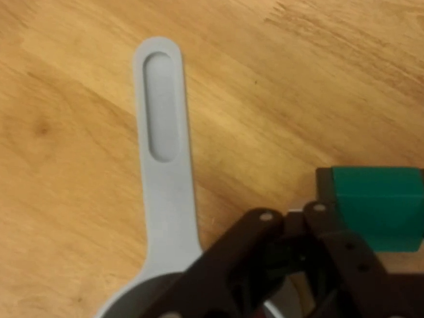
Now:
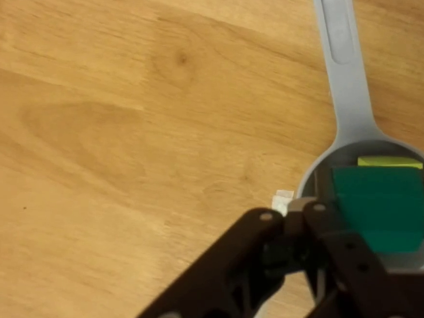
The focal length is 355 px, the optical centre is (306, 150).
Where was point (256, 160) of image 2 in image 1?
[99, 280]
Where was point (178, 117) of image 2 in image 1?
[15, 198]
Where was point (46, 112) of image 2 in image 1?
out of view
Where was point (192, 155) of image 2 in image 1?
[19, 251]
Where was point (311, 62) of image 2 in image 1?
[200, 177]
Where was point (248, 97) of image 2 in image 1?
[111, 197]
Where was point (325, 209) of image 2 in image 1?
on the gripper
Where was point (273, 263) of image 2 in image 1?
on the gripper
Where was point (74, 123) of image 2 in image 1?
out of view
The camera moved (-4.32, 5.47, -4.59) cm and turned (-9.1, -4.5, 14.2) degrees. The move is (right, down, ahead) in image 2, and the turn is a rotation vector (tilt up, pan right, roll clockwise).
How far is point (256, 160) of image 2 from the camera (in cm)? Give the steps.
Same point in image 1: (99, 280)
Lens distortion: small
Without the rotation = (99, 280) rotated by (9.1, 4.5, -14.2) degrees = (172, 255)
Shift in y = 255 - 160 = 95 px
Pixels from centre = 255 - 150 = 105 px
Depth = (focal length * move down - pixels from centre * move ahead) / shift = (355 * 5.47 - 105 * (-4.59)) / 95 = (1941.85 - (-481.95)) / 95 = 2423.8 / 95 = 25.5 cm
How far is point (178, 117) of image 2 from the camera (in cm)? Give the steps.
Same point in image 1: (15, 198)
Lens distortion: small
Without the rotation = (15, 198) rotated by (9.1, 4.5, -14.2) degrees = (76, 202)
Shift in x = 76 - 178 = -102 px
Pixels from centre = 76 - 306 = -230 px
Depth = (focal length * move right - pixels from centre * move ahead) / shift = (355 * (-4.32) - (-230) * (-4.59)) / (-102) = (-1533.6 - 1055.7) / (-102) = -2589.3 / (-102) = 25.4 cm
